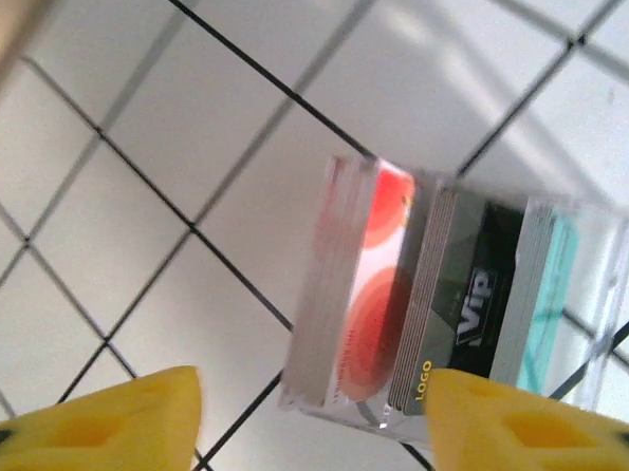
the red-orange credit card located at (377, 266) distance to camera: 15.0 cm.
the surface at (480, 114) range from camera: 20.8 cm.
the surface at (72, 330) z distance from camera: 28.1 cm.
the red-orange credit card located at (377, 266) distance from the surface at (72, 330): 23.6 cm.
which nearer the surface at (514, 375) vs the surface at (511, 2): The surface at (514, 375).
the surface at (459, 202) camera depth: 15.3 cm.
